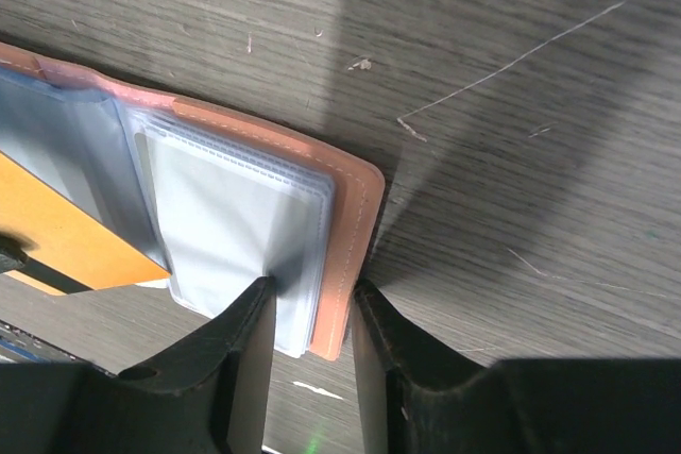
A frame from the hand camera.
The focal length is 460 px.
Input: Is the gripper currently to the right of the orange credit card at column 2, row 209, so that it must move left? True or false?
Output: True.
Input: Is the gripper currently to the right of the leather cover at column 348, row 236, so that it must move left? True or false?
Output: False.
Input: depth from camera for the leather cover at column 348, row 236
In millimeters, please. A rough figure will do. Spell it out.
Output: One hundred twenty-four millimetres.
